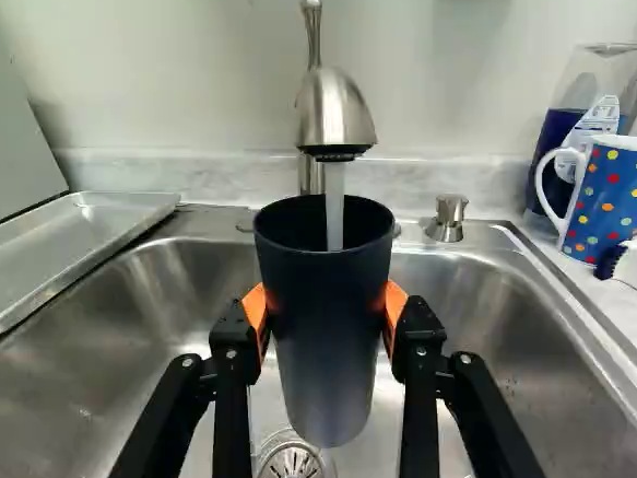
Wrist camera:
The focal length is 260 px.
<question>For this image, determine the depth of the metal sink at (x=509, y=329).</question>
<answer>~31.6 cm</answer>
<question>Of the two, the small pump at (x=447, y=219) and the faucet at (x=334, y=109), which one is farther back?</question>
<answer>the small pump</answer>
<question>Let me know the depth of the point at (x=527, y=251).</question>
<answer>~34.9 cm</answer>
<question>Which sits in front relative to the camera, the metal tray at (x=72, y=235) or the black cup at (x=328, y=338)?</question>
<answer>the black cup</answer>
<question>What's the range from the camera to the point at (x=306, y=387)?</question>
<answer>~15.3 cm</answer>
<question>How far back from the lens is the blue mug at (x=616, y=199)?</question>
<answer>~27.3 cm</answer>
